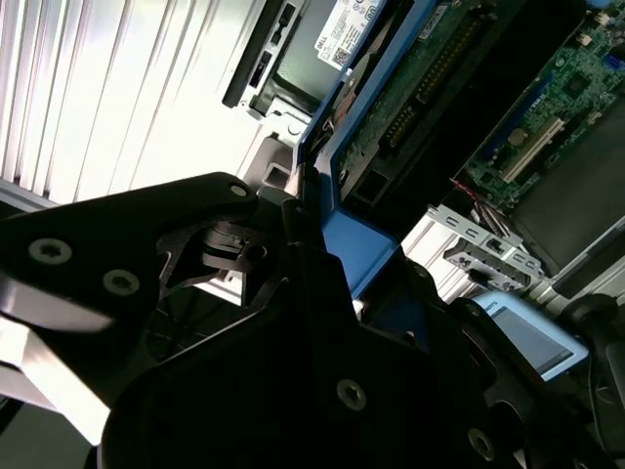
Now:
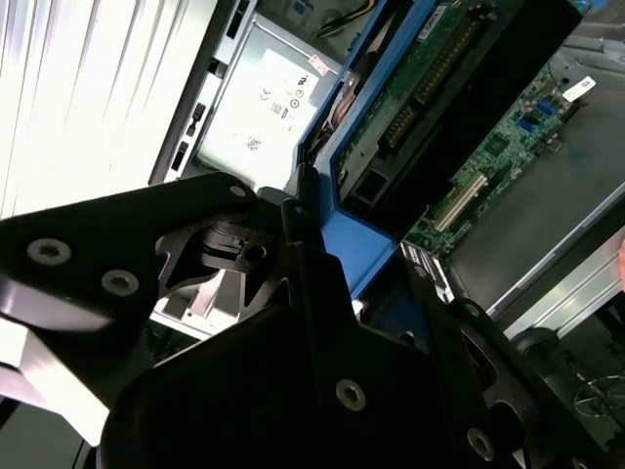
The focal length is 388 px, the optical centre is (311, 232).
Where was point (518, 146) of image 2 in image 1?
[599, 86]
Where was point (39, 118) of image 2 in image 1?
[81, 58]
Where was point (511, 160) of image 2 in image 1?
[592, 102]
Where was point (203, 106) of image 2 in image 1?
[293, 7]
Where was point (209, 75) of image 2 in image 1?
out of view
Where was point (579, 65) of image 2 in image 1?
out of view
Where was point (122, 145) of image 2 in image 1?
[168, 88]
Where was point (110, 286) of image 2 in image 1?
on the gripper
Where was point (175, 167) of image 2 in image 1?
[253, 83]
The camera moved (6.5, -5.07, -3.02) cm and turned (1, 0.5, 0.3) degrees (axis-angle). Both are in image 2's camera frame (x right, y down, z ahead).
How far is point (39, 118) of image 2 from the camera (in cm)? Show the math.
In image 1: (81, 58)
Lens distortion: small
Corrected for the turn = (81, 58) rotated by (-1, -0.5, -0.3) degrees = (77, 66)
Shift in y = 66 − 118 = -52 px
Pixels from centre = 66 − 232 = -166 px
Depth = (focal length × move down − pixels from centre × move ahead) / shift = (388 × (-5.07) − (-166) × (-3.02)) / (-52) = (-1967.16 − 501.32) / (-52) = -2468.48 / (-52) = 47.5 cm
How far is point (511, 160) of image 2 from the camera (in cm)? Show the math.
In image 1: (592, 102)
Lens distortion: small
Corrected for the turn = (592, 102) rotated by (-1, -0.5, -0.3) degrees = (585, 109)
Shift in x = 585 − 511 = 74 px
Pixels from centre = 585 − 311 = 274 px
Depth = (focal length × move right − pixels from centre × move ahead) / shift = (388 × 6.5 − 274 × (-3.02)) / 74 = (2522 − (-827.48)) / 74 = 3349.48 / 74 = 45.3 cm
